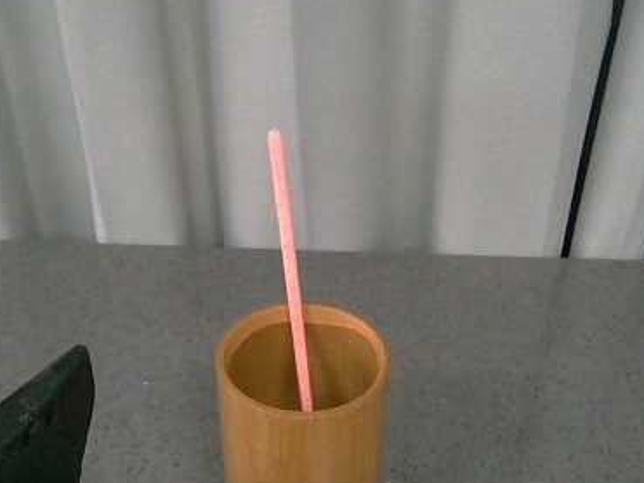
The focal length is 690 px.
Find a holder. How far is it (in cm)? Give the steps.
Pixel: (299, 456)
Edges: (224, 449), (381, 449)
Size in the image = 381 − 224 = 157 px
True size ≈ 7.3 cm
Depth = focal length × true size ÷ size in the image = 690 × 7.3 ÷ 157 = 32.1 cm
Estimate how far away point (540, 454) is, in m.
0.435
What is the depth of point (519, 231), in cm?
62.8
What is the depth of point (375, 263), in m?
0.633
